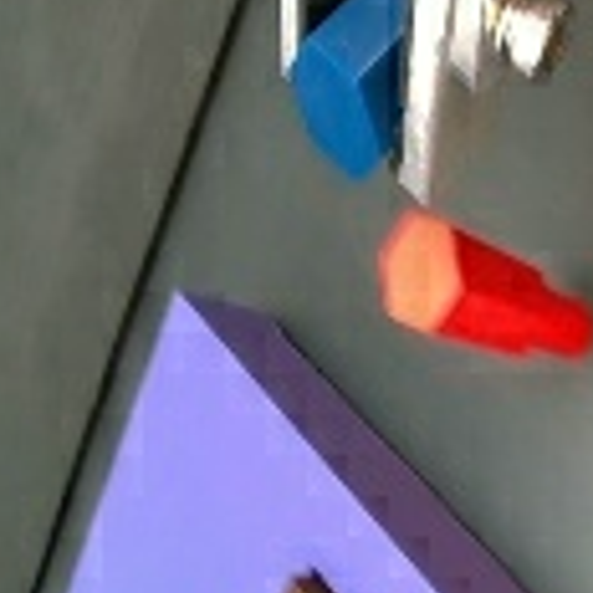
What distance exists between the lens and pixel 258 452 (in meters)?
0.28

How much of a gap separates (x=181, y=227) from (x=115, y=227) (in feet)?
0.11

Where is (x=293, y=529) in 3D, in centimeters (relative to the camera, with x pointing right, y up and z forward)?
(-0.1, -5.8, 26.7)

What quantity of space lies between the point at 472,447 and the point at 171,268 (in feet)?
0.58

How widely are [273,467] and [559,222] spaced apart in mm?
118

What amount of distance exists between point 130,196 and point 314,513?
182 millimetres

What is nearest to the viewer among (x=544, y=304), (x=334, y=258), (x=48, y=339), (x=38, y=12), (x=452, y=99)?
(x=452, y=99)

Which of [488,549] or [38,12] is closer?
[488,549]

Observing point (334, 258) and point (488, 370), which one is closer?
point (488, 370)

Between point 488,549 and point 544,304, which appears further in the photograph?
point 488,549

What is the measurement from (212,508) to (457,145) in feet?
0.58

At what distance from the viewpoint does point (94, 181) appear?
1.288 ft

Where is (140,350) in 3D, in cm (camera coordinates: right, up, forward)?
(-7.8, -2.0, 41.0)

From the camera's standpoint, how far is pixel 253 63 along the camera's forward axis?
0.38 metres

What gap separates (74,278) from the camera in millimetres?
402

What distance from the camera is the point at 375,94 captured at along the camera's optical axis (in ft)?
0.48

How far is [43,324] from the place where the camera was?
15.97 inches

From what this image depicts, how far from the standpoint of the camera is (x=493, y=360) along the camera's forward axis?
286 mm

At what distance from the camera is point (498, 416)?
283 mm

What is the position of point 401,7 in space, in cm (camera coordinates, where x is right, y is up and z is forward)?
(2.0, 4.1, 14.9)

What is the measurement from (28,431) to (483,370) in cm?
24.3

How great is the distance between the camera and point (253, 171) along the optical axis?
0.37 m

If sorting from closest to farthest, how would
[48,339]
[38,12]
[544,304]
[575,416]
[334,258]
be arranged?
[544,304]
[575,416]
[334,258]
[38,12]
[48,339]
